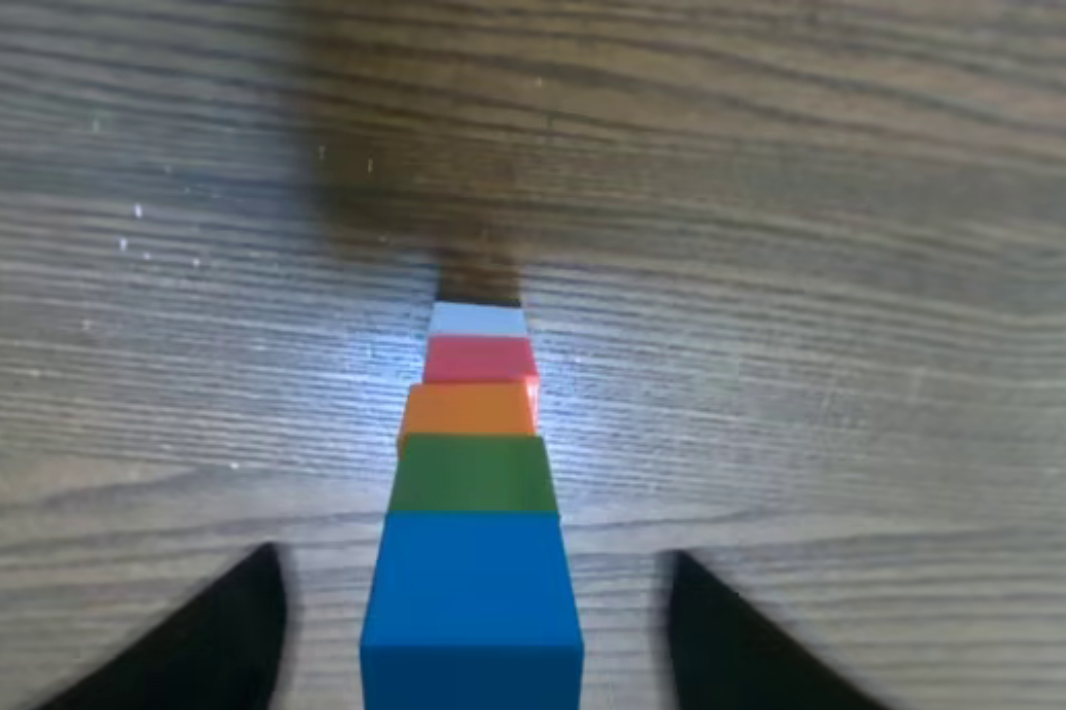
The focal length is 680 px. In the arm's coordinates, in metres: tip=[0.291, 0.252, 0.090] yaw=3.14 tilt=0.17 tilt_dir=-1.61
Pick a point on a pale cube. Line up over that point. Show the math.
Pale cube: at (476, 320)
Where the gripper would land: (474, 584)
Offset right in the picture ≈ 0.000 m
Offset up in the picture ≈ 0.017 m
Picture right, in the arm's axes = (cos(yaw), sin(yaw)) = (cos(3.14), sin(3.14)) = (-1.000, 0.002)
Picture up, in the arm's axes = (-sin(yaw), cos(yaw)) = (-0.002, -1.000)
Move = offset right · picture right + offset up · picture up = 0.000 · (-1.000, 0.002) + 0.017 · (-0.002, -1.000) = (0.000, -0.017) m
New position = tip + move = (0.291, 0.252) + (0.000, -0.017) = (0.291, 0.235) m
Length of the move = √(0.000² + (-0.017)²) = 0.017 m
Lined up to begin with (within 0.02 m)? 0.017 < 0.02, so yes
